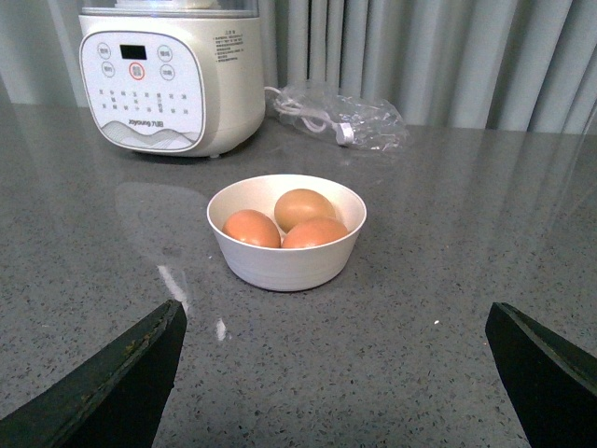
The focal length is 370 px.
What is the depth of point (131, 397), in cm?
7.6
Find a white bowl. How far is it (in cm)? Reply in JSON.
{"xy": [276, 270], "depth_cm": 24.6}
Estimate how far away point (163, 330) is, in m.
0.087
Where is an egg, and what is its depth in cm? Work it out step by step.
Pixel: (247, 226)
Edge pixels: (228, 219), (280, 236)
Apparent size = sqrt((280 - 228)^2 + (236 - 219)^2) = 55 px
Actual size ≈ 4.1 cm
Depth = focal length * actual size / apparent size = 370 * 4.1 / 55 = 27.6 cm
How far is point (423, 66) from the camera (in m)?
0.634
